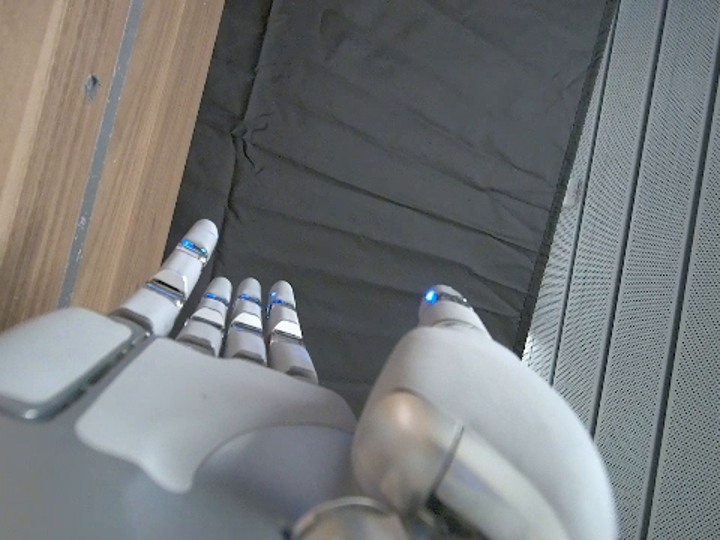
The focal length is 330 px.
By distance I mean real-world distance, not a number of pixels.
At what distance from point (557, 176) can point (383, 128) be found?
0.466m

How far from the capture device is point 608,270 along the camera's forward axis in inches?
59.32

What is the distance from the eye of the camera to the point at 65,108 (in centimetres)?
17.2

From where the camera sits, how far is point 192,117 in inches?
17.98

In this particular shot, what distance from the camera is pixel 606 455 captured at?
1.333 metres

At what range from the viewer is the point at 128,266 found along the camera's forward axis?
0.326 metres

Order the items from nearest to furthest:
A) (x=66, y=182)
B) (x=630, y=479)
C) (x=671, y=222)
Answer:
(x=66, y=182) < (x=630, y=479) < (x=671, y=222)

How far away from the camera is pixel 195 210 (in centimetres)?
55.9

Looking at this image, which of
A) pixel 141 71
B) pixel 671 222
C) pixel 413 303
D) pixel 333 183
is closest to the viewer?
pixel 141 71

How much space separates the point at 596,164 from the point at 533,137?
989 mm

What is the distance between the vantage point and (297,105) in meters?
0.649

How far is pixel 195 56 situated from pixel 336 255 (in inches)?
15.60

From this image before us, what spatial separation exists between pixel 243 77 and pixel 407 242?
44.9 centimetres

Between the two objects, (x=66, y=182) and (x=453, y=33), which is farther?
(x=453, y=33)

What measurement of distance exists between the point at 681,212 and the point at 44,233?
1.759 m

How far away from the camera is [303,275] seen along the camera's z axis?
658 millimetres

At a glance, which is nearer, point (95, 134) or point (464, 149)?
point (95, 134)

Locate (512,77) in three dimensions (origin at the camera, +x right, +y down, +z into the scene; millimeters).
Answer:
(344, -413, 845)

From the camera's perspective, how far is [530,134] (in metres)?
0.869

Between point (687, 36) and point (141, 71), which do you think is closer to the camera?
point (141, 71)

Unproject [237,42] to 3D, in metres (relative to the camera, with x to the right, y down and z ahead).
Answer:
(-0.228, -0.388, 0.595)

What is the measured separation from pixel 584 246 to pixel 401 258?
1.222 metres

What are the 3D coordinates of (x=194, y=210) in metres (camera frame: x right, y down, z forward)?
(-0.297, -0.098, 0.558)
